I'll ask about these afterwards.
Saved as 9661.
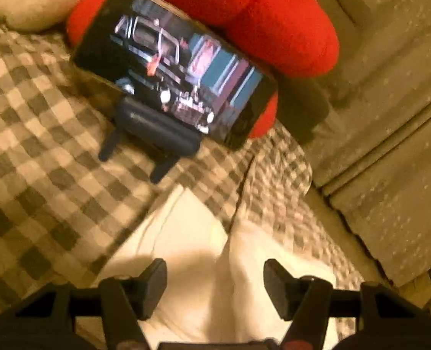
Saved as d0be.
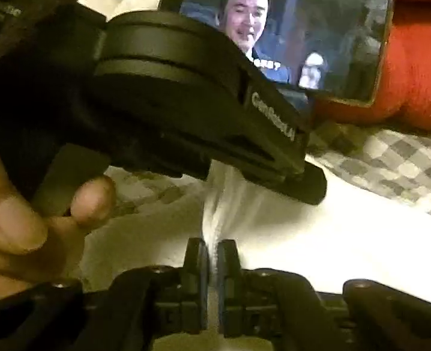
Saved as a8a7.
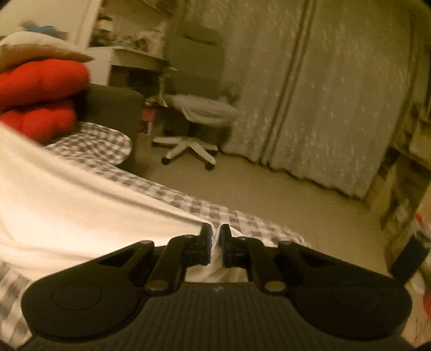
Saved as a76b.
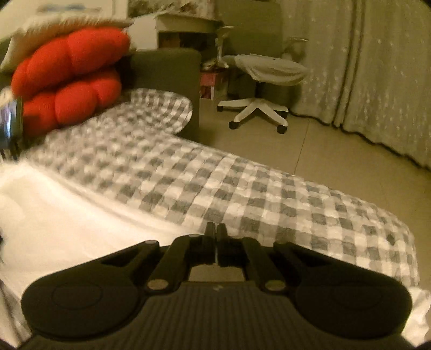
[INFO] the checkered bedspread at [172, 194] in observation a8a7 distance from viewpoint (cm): 34.4
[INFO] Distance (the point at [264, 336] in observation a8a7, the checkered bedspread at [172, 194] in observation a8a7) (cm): 31.9
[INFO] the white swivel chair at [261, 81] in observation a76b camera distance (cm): 97.1
